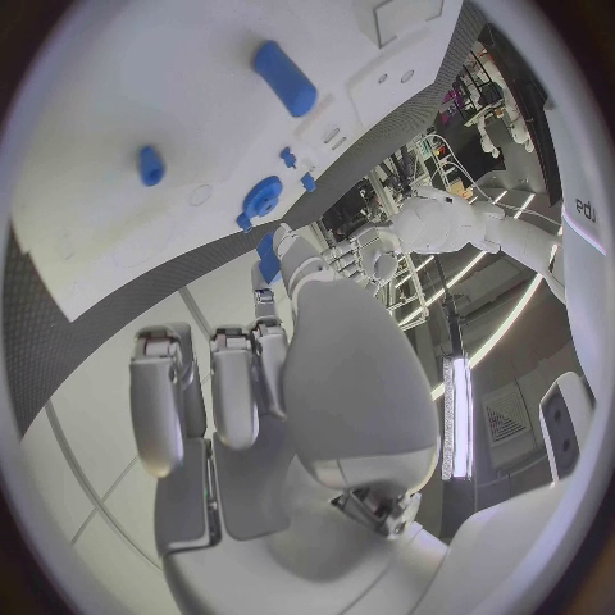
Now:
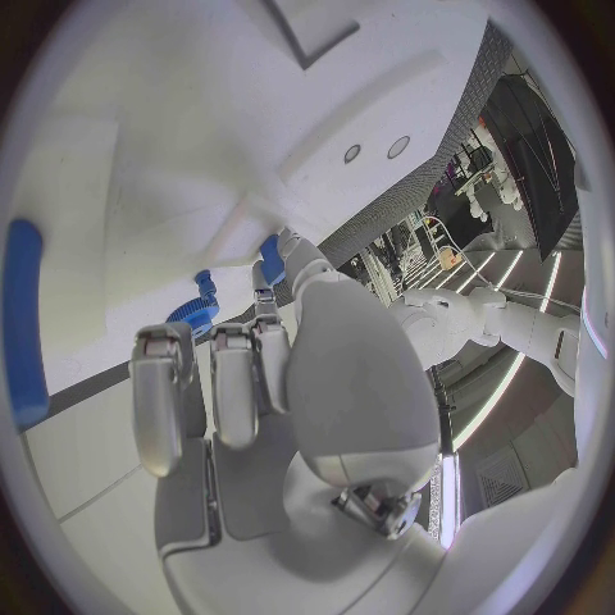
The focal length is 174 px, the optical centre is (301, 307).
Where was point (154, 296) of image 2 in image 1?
[253, 159]
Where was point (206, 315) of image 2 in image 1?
[274, 191]
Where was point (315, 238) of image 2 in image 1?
[348, 139]
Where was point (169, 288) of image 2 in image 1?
[263, 155]
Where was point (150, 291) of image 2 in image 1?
[254, 152]
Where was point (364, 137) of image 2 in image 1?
[386, 70]
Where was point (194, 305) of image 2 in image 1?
[267, 180]
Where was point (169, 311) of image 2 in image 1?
[249, 184]
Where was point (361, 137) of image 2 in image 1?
[385, 70]
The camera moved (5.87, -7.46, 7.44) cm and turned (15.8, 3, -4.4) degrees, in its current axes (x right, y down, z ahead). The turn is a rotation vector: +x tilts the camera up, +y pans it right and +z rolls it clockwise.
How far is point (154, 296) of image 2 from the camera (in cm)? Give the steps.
In image 1: (253, 159)
Lens distortion: too large to triangulate
Estimated depth ~ 10.2 cm
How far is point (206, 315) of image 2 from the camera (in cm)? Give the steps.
In image 1: (274, 191)
Lens distortion: too large to triangulate
Estimated depth ~ 16.9 cm
